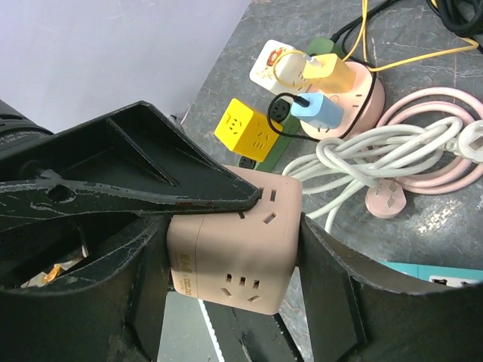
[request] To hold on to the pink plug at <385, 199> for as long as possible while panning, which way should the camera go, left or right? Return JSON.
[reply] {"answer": "right"}
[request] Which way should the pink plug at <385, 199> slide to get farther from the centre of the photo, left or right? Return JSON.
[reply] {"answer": "right"}
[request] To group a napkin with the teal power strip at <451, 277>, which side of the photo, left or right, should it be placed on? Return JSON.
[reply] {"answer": "right"}
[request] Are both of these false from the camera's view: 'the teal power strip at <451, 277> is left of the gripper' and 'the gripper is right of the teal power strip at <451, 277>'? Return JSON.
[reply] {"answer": "yes"}
